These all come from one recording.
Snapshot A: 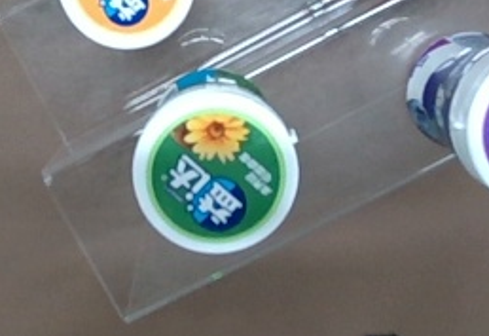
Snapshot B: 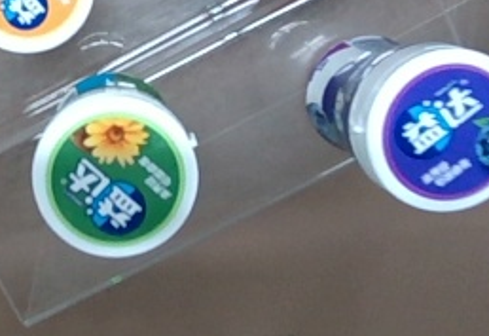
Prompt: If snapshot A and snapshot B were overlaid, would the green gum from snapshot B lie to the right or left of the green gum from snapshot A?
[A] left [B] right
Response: A

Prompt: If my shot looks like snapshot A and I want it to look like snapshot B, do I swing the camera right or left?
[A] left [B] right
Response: B

